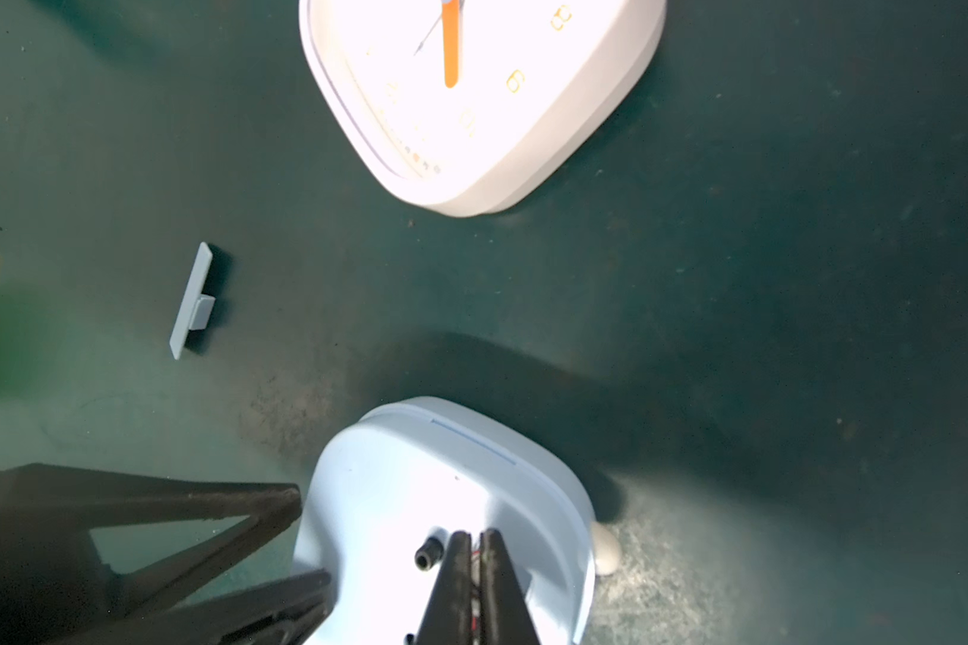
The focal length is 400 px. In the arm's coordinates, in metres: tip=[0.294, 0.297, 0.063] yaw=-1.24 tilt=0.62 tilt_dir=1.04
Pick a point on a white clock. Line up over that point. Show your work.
White clock: pixel (470, 78)
Where the gripper would land: (484, 537)
Offset right in the picture: about -0.006 m
Offset up in the picture: about 0.114 m
Picture right, in the arm's axes = (cos(yaw), sin(yaw)) = (cos(-1.24), sin(-1.24)) = (0.325, -0.946)
Picture up, in the arm's axes = (-sin(yaw), cos(yaw)) = (0.946, 0.325)
Move = offset right * picture right + offset up * picture up = -0.006 * (0.325, -0.946) + 0.114 * (0.946, 0.325) = (0.106, 0.043) m
Target = tip + move = (0.294, 0.297) + (0.106, 0.043) = (0.400, 0.340) m
Distance to move = sqrt(0.106^2 + 0.043^2) = 0.114 m
Already lined up (within 0.02 m)? 0.114 >= 0.02, so no
